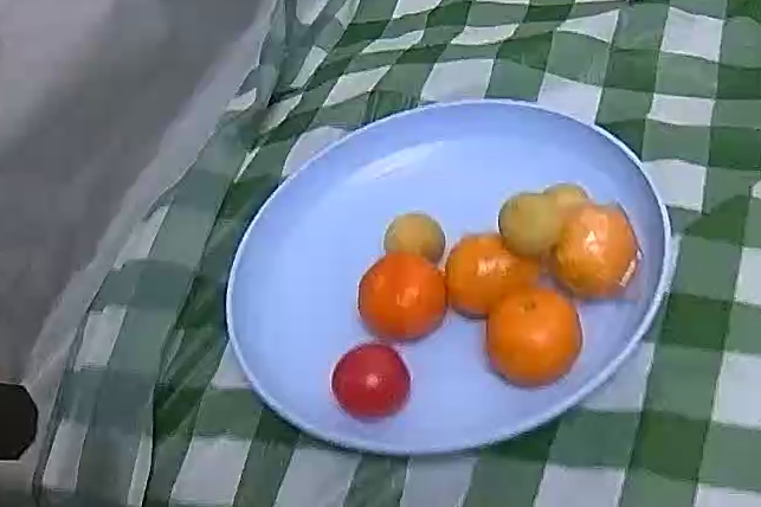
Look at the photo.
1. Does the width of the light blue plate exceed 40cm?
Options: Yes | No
No
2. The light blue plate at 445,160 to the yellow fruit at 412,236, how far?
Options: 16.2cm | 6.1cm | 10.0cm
6.1cm
